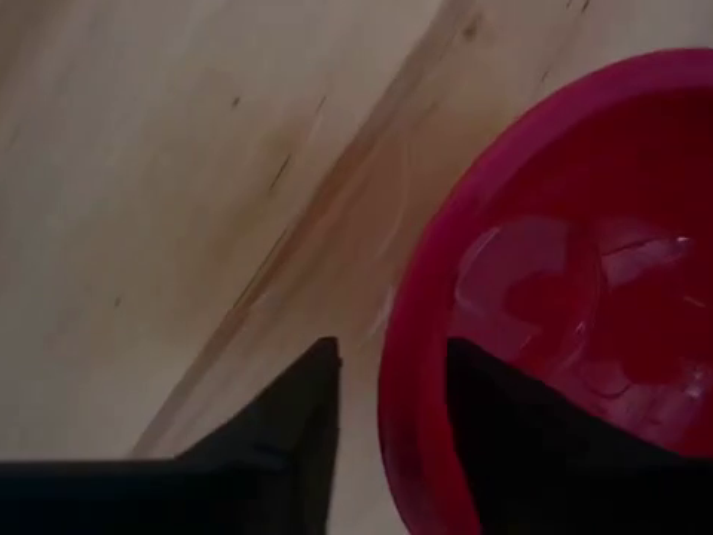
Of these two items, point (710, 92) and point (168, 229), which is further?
point (168, 229)

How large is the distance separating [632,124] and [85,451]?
0.151 metres

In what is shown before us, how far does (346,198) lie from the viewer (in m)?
0.129

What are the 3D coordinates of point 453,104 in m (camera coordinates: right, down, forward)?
(0.026, -0.044, 0.131)

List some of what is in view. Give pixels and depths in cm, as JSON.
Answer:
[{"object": "small pink bowl", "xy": [620, 283], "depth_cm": 11.7}]

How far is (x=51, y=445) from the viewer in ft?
0.396

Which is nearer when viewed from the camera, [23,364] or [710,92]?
[710,92]

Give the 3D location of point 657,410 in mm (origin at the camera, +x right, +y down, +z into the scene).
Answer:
(75, 36, 119)

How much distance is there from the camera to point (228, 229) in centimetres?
12.2

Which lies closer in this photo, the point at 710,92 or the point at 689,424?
the point at 710,92

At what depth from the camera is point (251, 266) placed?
0.412 ft

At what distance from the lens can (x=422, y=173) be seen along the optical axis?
133 mm

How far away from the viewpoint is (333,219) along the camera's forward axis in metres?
0.129

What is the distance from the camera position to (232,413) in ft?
0.434

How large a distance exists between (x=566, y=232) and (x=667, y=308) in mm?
34

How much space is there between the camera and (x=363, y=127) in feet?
0.413

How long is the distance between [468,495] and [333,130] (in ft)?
0.295
